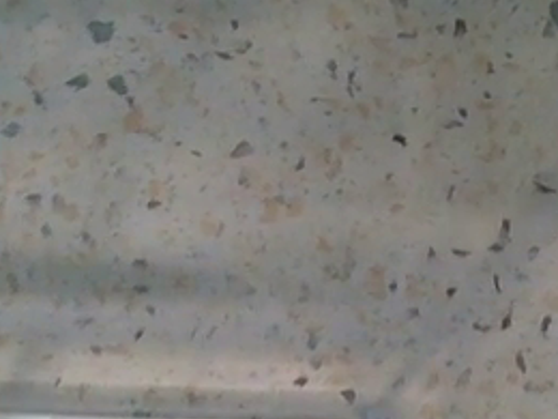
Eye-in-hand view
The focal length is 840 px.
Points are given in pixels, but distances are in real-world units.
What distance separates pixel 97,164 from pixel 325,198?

I'd say 3.8 cm.

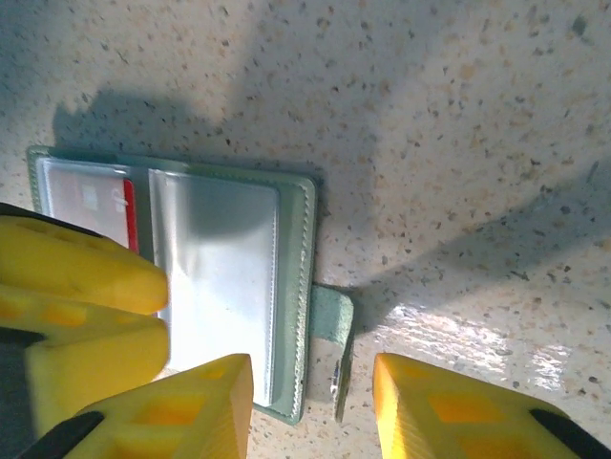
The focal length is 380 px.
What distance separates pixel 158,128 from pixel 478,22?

I'd say 12.5 cm.

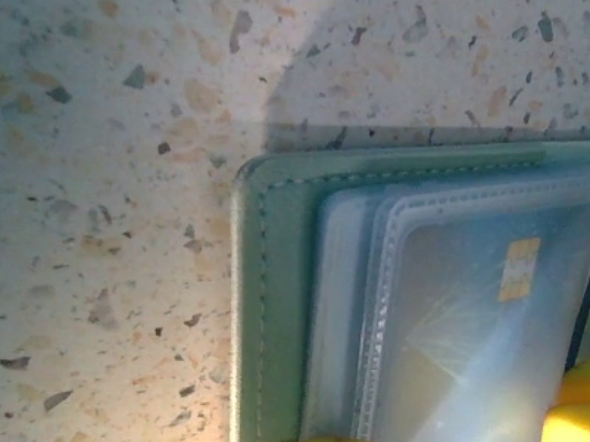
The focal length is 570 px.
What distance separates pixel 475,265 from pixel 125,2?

I'd say 6.2 cm.

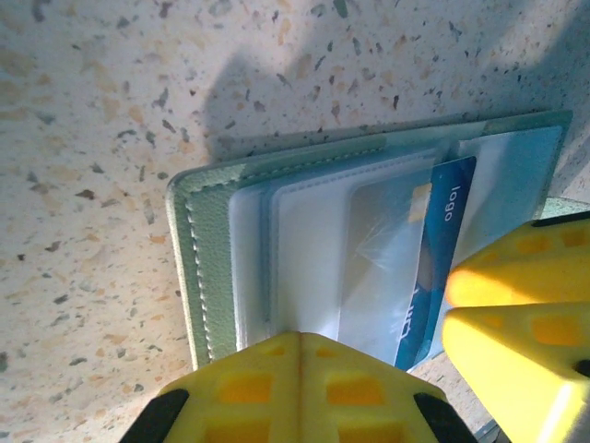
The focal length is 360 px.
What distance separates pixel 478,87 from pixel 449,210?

I'd say 4.0 cm.

